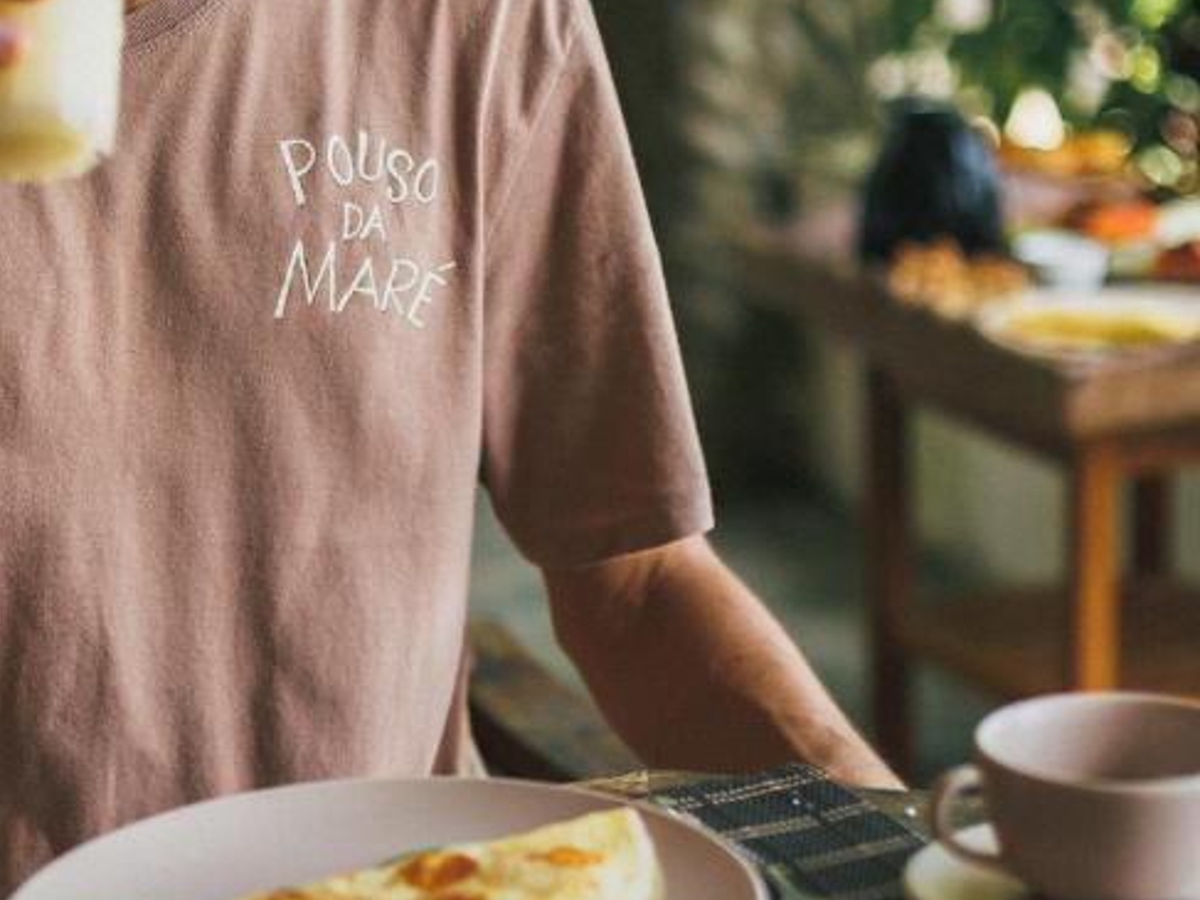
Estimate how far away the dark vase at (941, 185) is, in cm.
335.4
